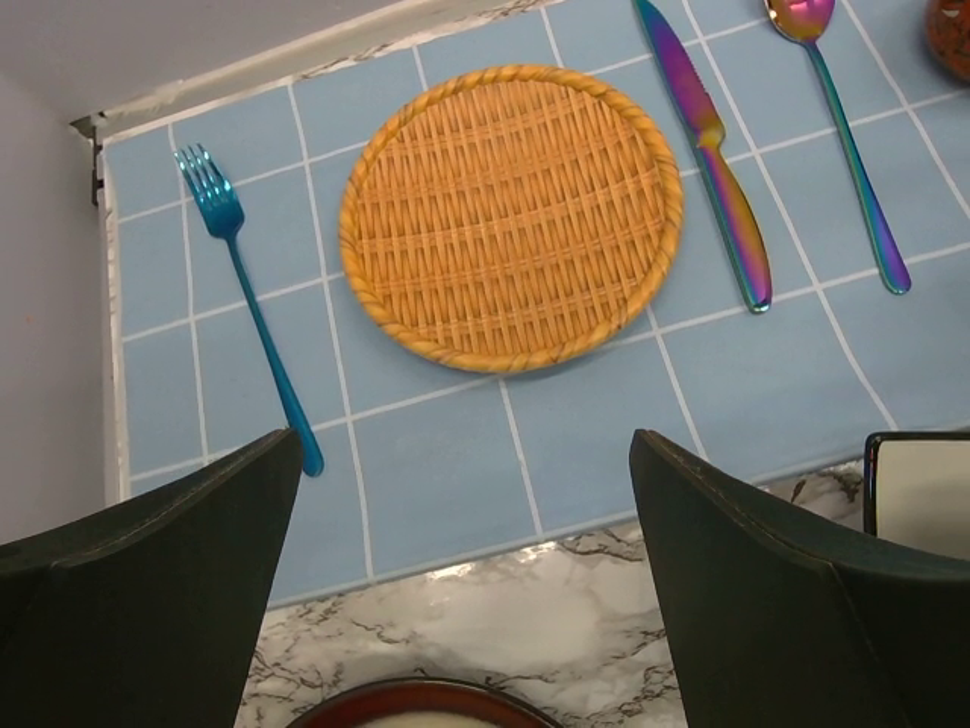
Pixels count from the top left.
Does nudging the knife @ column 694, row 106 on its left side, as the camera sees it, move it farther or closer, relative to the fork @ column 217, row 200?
farther
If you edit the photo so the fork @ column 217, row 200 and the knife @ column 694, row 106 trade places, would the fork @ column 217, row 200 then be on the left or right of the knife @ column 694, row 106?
right
